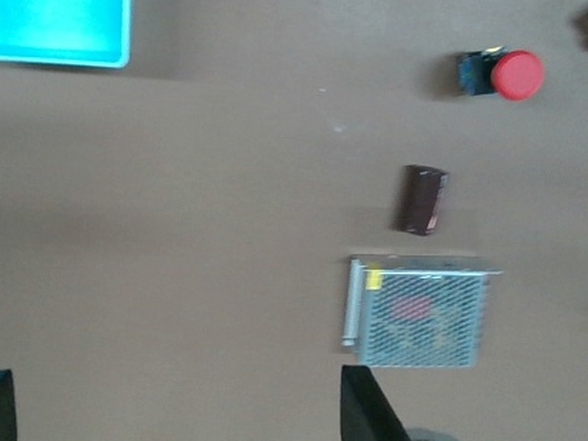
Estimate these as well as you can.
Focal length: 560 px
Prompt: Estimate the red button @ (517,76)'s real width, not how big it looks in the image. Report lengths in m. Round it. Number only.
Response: 0.04

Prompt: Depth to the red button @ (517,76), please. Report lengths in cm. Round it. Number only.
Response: 43

